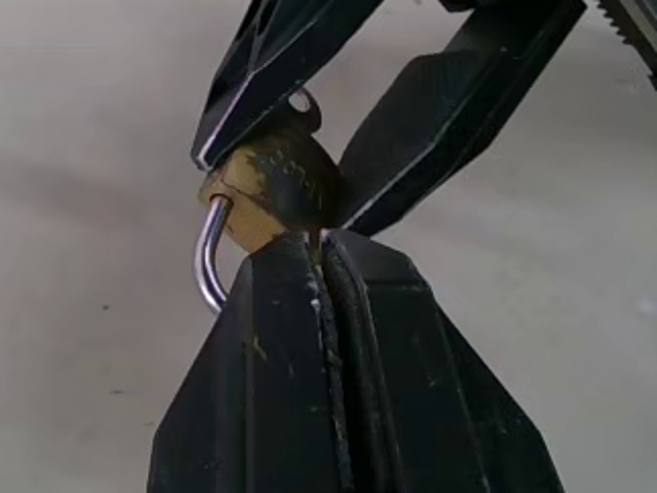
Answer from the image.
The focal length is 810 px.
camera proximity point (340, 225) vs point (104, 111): point (340, 225)
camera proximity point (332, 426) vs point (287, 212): point (332, 426)
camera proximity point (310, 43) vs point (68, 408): point (310, 43)
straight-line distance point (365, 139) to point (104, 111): 9.6 cm
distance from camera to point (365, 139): 14.7 cm
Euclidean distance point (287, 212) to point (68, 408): 6.7 cm
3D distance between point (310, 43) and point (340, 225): 3.0 cm
